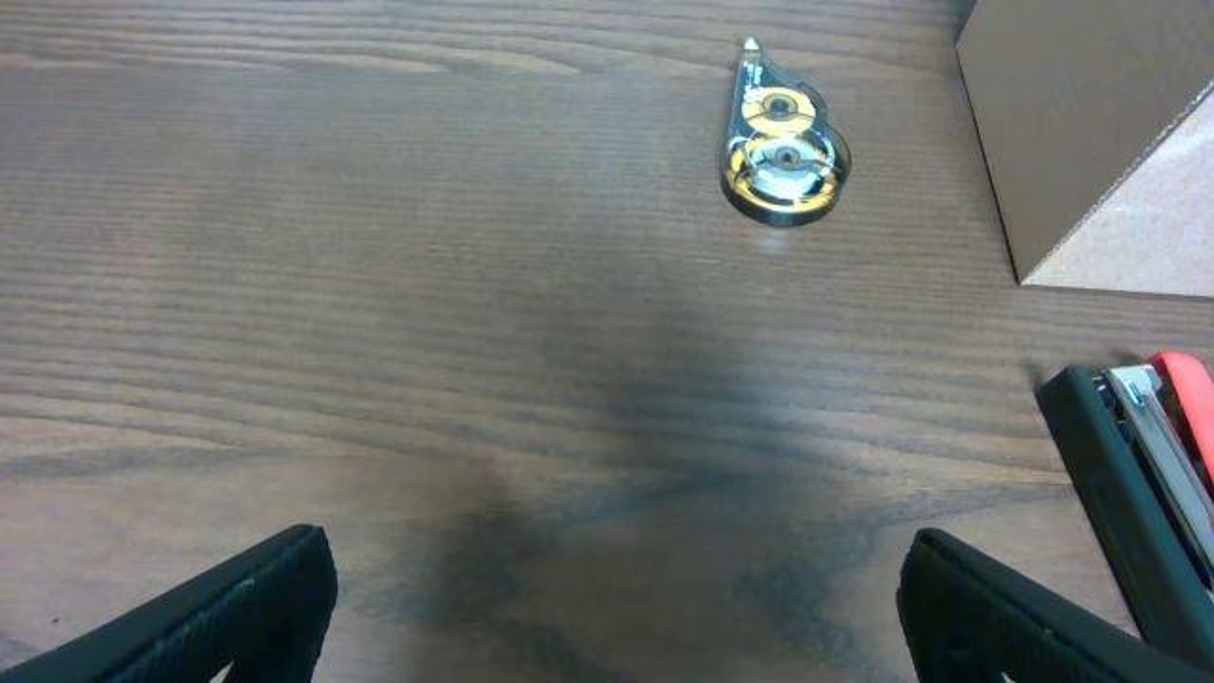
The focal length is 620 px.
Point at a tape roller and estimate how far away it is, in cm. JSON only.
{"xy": [786, 167], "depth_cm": 22.8}
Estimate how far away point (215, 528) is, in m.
0.180
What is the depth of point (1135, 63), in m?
0.164
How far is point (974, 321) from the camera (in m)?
0.209
